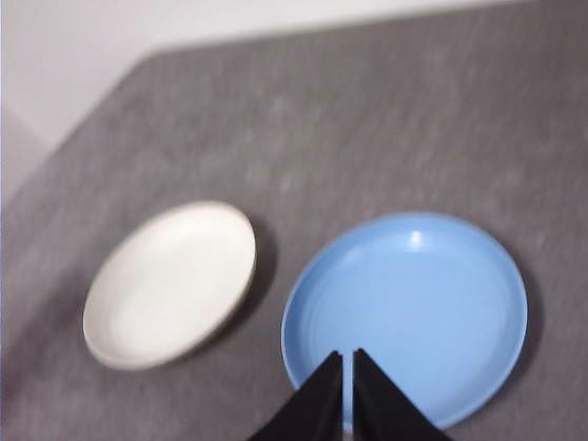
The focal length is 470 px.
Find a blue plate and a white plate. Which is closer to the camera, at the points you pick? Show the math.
Blue plate: at (417, 289), depth ≈ 40.7 cm
White plate: at (170, 285), depth ≈ 51.0 cm
Compare the depths: 40.7 < 51.0
Closer to the camera: blue plate
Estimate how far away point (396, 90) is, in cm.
58.5
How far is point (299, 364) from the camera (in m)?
0.39
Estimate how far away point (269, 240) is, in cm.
50.9
